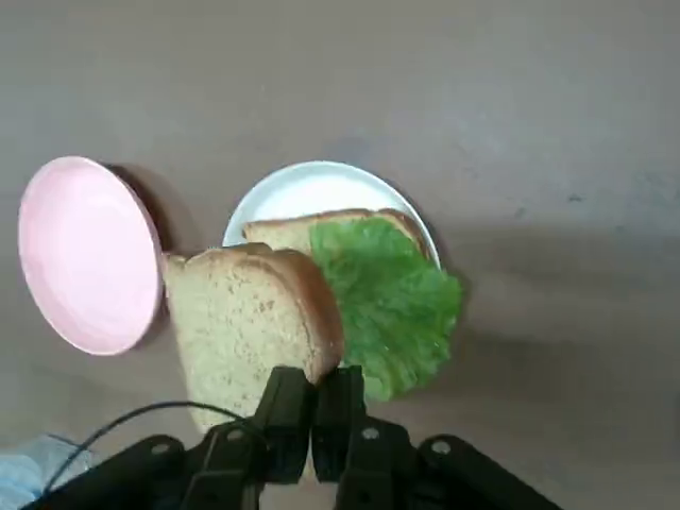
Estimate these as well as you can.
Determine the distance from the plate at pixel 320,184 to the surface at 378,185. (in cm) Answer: 4.9 cm
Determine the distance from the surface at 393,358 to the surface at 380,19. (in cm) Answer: 23.3 cm
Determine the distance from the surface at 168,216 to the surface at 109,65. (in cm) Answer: 15.3 cm
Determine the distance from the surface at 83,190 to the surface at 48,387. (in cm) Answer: 27.3 cm
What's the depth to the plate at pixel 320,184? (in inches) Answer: 12.3 in
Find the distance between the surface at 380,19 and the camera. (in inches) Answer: 11.1 in
